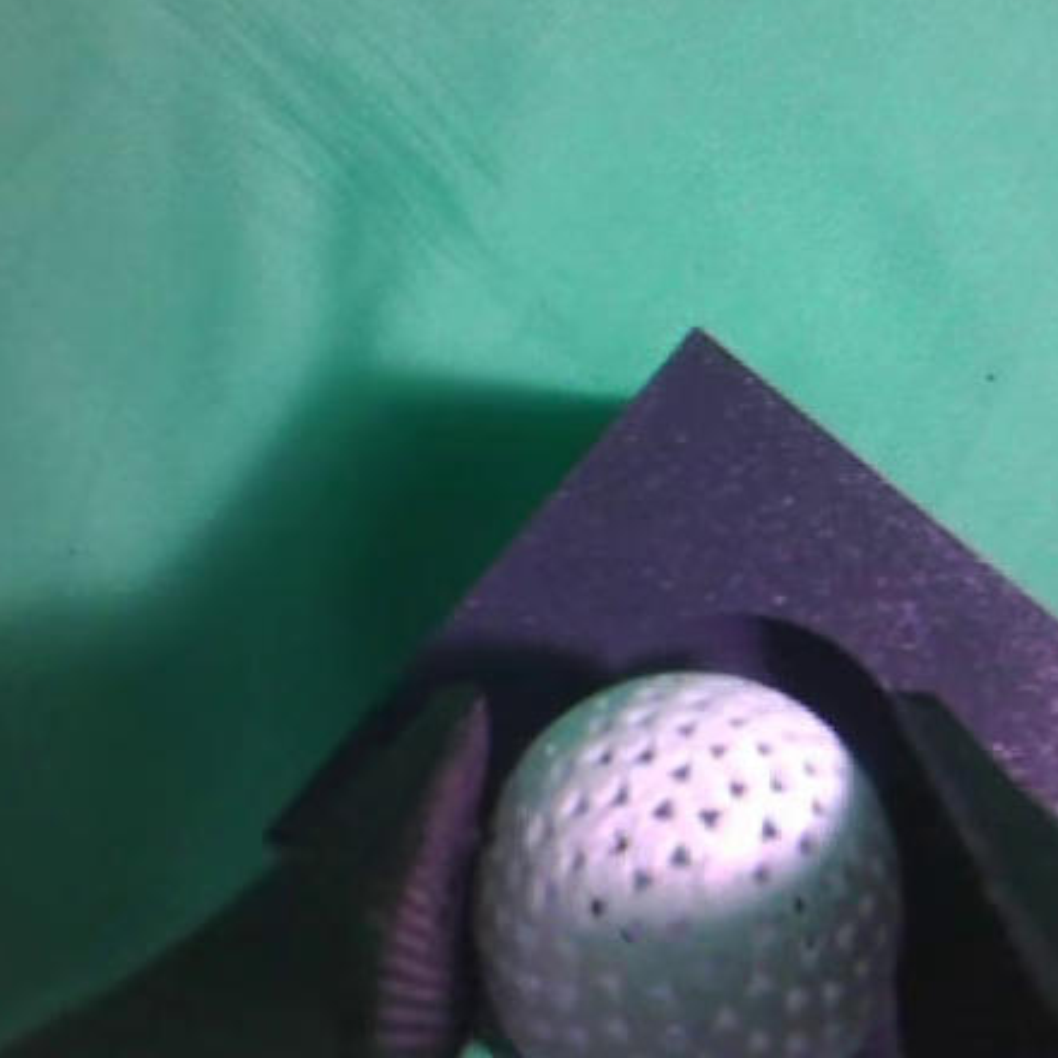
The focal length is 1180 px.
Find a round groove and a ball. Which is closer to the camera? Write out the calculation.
Round groove: pixel (794, 650), depth ≈ 14.0 cm
Ball: pixel (691, 871), depth ≈ 9.3 cm
Compare the depths: 9.3 < 14.0
Closer to the camera: ball
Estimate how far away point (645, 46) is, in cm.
23.9
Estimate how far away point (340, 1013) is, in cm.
6.6
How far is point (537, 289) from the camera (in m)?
0.235
